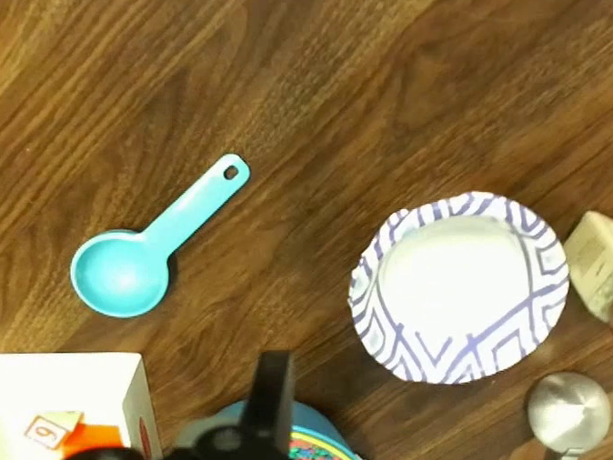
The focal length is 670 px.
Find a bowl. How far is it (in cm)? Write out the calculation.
Position in the image: (458, 286)
Edges: (353, 318), (565, 261)
Size in pixels = √((565 - 353)² + (318 - 261)²) = 220 px
Physical size ≈ 14.9 cm
Depth = focal length × physical size / size in pixels = 670 × 14.9 / 220 = 45.4 cm
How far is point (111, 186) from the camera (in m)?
0.453
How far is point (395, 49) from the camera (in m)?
0.407
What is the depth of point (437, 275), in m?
0.481
